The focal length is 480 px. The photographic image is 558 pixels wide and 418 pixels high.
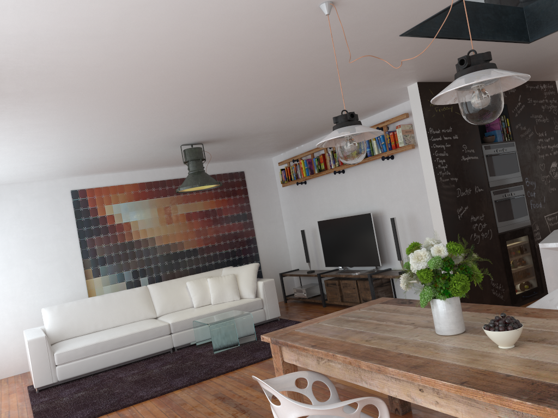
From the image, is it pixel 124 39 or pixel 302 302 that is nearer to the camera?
pixel 124 39

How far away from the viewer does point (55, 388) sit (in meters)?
5.21

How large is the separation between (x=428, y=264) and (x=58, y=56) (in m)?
2.28

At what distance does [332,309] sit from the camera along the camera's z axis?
22.6 ft

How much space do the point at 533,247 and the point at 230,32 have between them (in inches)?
172

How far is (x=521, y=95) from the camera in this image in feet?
18.7

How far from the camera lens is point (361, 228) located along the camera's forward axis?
645 centimetres

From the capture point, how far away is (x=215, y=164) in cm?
802

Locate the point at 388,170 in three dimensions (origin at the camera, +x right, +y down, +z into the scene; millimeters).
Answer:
(1394, -488, 6134)

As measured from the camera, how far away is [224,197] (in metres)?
8.02

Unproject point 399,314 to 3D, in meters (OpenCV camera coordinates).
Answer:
(0.68, 0.60, 2.71)

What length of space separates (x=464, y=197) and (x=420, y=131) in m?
0.83

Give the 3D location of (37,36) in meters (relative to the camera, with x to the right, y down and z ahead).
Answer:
(-1.22, -0.87, 2.45)

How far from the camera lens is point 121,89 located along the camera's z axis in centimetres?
348

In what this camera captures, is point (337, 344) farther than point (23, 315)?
No

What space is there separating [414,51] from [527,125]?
263 centimetres

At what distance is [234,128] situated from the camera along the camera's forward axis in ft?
18.1

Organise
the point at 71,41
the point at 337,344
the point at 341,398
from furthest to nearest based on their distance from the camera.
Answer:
1. the point at 341,398
2. the point at 71,41
3. the point at 337,344

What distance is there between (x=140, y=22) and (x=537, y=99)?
511cm

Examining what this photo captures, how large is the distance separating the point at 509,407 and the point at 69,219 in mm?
6510

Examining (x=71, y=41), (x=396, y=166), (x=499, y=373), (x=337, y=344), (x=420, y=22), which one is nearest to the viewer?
(x=499, y=373)

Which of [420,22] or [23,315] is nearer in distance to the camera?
[420,22]

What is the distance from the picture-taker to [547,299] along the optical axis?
2.85 metres
